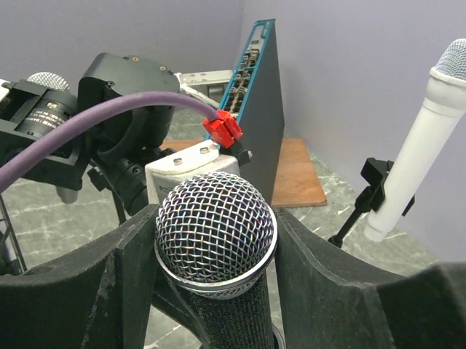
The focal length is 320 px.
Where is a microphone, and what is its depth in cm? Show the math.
Pixel: (215, 241)
Endpoints: (160, 264), (271, 258)
Size in the image = √((271 − 160)² + (264 − 258)²) = 111 px
Real size ≈ 4.3 cm
Depth = focal length × real size / size in the image = 320 × 4.3 / 111 = 12.4 cm
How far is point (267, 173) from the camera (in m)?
0.665
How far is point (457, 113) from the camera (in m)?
0.290
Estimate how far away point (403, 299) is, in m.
0.043
